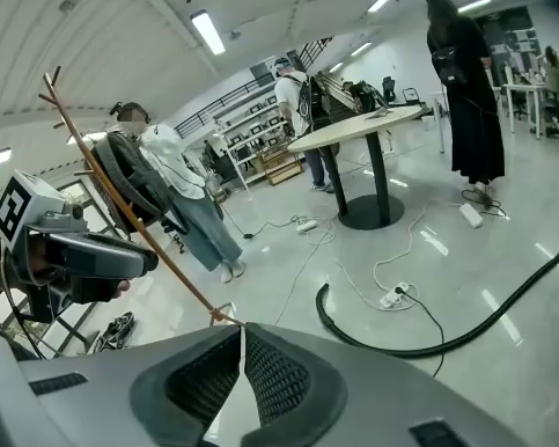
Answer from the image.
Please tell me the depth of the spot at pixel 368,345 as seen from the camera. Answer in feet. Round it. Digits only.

2

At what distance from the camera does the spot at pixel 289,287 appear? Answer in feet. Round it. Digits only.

4

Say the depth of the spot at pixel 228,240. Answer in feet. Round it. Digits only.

4

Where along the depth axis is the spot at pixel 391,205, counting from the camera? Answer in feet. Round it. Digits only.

5

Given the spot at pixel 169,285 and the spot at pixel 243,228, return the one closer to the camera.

spot at pixel 169,285

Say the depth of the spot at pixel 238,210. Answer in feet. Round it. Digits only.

10

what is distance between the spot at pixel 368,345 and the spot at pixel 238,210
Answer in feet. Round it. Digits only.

9

